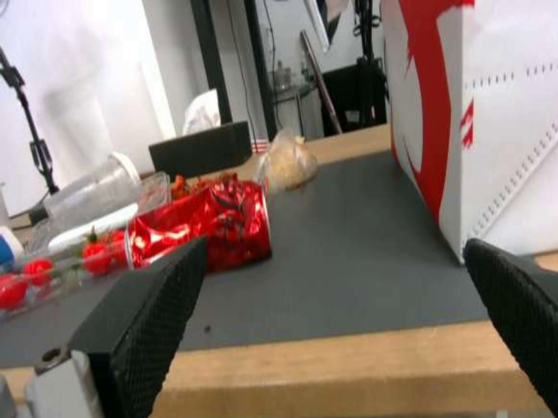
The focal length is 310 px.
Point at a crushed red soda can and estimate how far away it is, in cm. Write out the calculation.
Pixel: (227, 212)
Edge pixels: (127, 248), (266, 212)
Apparent size = √((266 − 127)² + (248 − 212)²) = 144 px
Real size ≈ 13.1 cm
Depth = focal length × real size ÷ apparent size = 310 × 13.1 ÷ 144 = 28.2 cm
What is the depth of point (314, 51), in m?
2.533
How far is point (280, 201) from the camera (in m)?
0.454
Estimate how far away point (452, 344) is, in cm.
17.4
